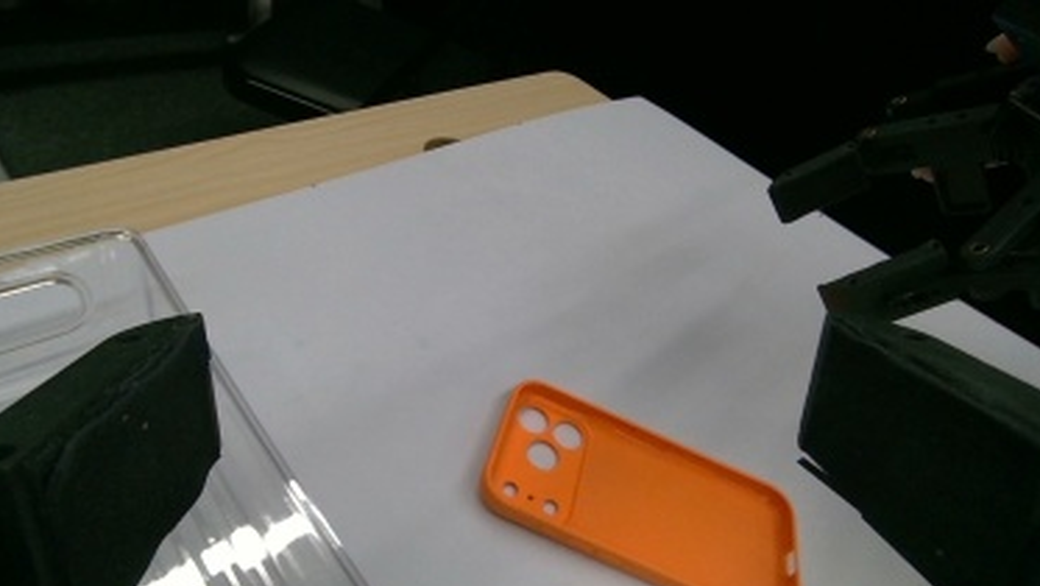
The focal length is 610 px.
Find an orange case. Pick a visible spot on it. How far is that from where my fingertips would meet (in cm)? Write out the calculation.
Where the fingertips would meet: pixel (522, 375), depth ≈ 11.4 cm
Orange case: pixel (595, 481), depth ≈ 29.4 cm
Ahead = object depth − fingertip depth = 29.4 − 11.4 = 18.0 cm
Right of the fingertips ≈ 5.1 cm
Down from the fingertips ≈ 6.3 cm
Total distance = √(ahead² + right² + down²) = √(18.0² + 5.1² + 6.3²) = 19.7 cm
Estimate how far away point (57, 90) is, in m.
1.408
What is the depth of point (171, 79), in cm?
155.0
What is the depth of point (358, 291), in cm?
34.1
